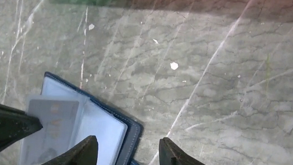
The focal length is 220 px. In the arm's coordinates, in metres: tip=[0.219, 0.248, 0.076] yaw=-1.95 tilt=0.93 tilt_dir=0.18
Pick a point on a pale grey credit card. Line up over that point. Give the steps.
Pale grey credit card: at (51, 128)
Spot straight below the gripper: (174, 125)
Gap right in the image ≈ -0.129 m
Gap up in the image ≈ -0.012 m
Image right, in the arm's axes = (cos(yaw), sin(yaw)) = (cos(-1.95), sin(-1.95)) = (-0.370, -0.929)
Image up, in the arm's axes = (-sin(yaw), cos(yaw)) = (0.929, -0.370)
Move = gap right × image right + gap up × image up = -0.129 × (-0.370, -0.929) + (-0.012) × (0.929, -0.370) = (0.037, 0.124) m
Target = tip + move = (0.219, 0.248) + (0.037, 0.124) = (0.256, 0.372) m
Length of the move = √(0.037² + 0.124²) = 0.129 m
Lined up to begin with (within 0.02 m)? 0.129 ≥ 0.02, so no
